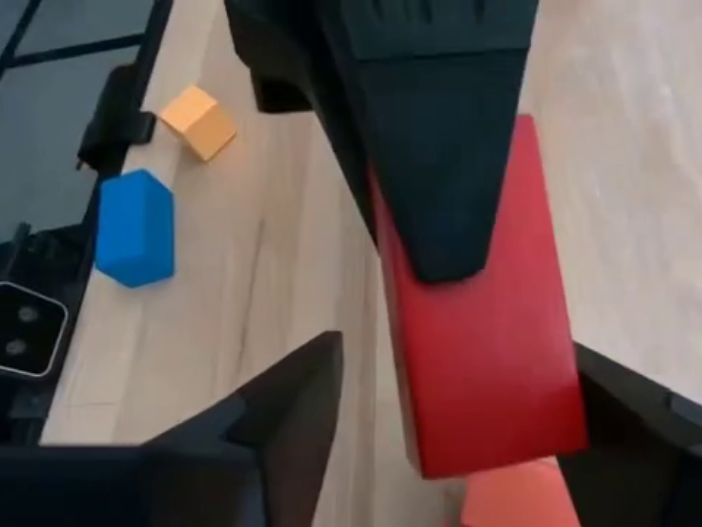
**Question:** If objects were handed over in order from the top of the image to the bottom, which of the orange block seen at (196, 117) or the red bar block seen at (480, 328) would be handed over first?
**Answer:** the orange block

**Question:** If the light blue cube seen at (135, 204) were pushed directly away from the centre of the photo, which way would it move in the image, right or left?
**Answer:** left

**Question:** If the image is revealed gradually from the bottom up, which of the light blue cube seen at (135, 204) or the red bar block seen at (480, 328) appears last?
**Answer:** the light blue cube

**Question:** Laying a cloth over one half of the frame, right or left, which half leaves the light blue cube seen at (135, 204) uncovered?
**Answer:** right

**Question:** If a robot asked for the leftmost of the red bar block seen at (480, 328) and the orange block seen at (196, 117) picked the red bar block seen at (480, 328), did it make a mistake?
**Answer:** yes

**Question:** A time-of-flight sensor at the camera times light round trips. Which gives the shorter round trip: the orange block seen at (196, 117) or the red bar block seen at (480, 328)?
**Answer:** the red bar block

